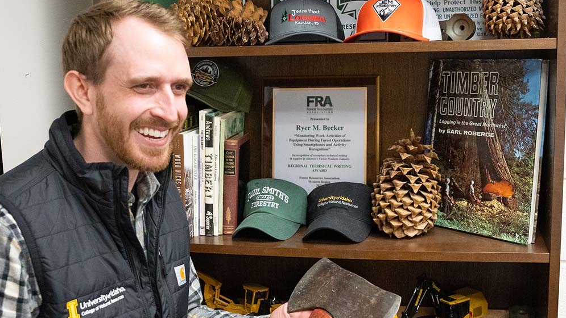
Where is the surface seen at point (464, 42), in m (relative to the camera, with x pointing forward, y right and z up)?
(1.48, 0.42, 0.27)

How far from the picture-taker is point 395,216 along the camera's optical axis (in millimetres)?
1641

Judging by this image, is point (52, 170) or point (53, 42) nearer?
point (52, 170)

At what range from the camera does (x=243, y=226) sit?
1.65 metres

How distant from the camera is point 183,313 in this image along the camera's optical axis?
53.8 inches

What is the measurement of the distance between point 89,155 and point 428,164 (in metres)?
0.88

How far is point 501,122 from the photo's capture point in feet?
5.38

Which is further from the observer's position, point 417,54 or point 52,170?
point 417,54

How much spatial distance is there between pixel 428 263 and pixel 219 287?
0.63 m

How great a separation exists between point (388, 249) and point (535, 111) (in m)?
0.50

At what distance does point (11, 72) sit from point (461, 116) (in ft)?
3.78

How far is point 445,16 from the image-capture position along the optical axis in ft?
5.69

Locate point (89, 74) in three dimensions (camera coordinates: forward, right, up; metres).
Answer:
(1.20, -0.36, 0.16)

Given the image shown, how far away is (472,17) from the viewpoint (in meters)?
1.72

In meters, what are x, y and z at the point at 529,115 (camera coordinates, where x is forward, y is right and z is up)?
(1.59, 0.62, 0.11)

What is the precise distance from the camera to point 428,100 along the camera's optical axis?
1.81 metres

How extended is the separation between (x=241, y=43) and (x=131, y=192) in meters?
0.54

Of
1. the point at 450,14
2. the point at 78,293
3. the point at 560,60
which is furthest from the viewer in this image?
the point at 450,14

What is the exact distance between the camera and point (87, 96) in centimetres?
122

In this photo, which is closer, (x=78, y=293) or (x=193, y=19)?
(x=78, y=293)

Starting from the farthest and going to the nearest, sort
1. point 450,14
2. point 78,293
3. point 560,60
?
point 450,14
point 560,60
point 78,293

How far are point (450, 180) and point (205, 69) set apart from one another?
75 centimetres

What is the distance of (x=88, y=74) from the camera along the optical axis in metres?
1.20
